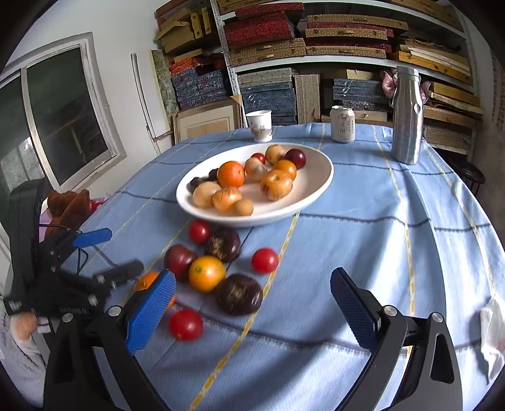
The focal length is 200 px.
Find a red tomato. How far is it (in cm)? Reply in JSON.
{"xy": [265, 260], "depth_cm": 18.6}
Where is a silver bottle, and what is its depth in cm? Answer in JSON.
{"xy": [406, 134], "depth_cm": 28.5}
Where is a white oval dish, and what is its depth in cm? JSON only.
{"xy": [311, 181], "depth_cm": 29.6}
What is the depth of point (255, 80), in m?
1.147
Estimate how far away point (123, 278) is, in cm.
13.8
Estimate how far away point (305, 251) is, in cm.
20.8
